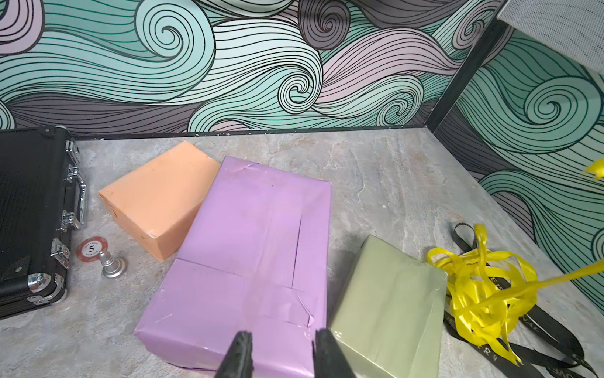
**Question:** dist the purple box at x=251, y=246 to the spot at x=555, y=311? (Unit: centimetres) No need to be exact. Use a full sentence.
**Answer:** In the real scene, the purple box at x=251, y=246 and the spot at x=555, y=311 are separated by 58 cm, point to point.

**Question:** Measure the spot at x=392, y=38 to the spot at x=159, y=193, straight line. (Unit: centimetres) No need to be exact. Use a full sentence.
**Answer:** The spot at x=159, y=193 lies at a distance from the spot at x=392, y=38 of about 62 cm.

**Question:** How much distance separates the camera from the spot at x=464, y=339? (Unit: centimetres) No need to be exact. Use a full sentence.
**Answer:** By my estimate, the spot at x=464, y=339 is 41 cm from the camera.

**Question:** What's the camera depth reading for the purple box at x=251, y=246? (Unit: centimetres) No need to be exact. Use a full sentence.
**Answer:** Relative to the camera, the purple box at x=251, y=246 sits at a depth of 27 cm.

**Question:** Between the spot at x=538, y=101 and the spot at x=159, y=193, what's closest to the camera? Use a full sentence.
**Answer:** Looking at the spot at x=538, y=101 and the spot at x=159, y=193, the camera sits closer to the spot at x=159, y=193.

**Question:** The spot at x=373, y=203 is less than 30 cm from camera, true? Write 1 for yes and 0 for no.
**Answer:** 0

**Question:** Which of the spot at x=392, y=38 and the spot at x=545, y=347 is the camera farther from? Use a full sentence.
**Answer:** Between the spot at x=392, y=38 and the spot at x=545, y=347, the object deeper in the scene is the spot at x=392, y=38.

